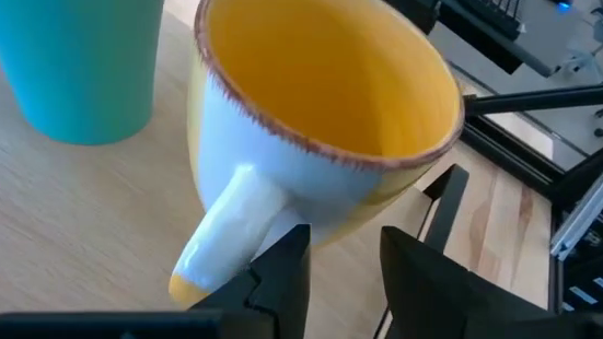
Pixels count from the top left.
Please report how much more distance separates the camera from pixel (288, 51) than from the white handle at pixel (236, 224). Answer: 1.9 inches.
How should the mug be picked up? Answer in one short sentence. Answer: Grip it gently by its handle and lift it slowly so it doesn't get knocked or dropped.
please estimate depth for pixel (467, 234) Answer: 17.1 inches.
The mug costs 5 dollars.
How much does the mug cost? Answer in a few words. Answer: 5 dollars
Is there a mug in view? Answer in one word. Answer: Yes
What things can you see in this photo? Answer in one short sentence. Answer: There is a mug with a yellow inside, a teal cup, black gripper fingers and a light wooden surface.
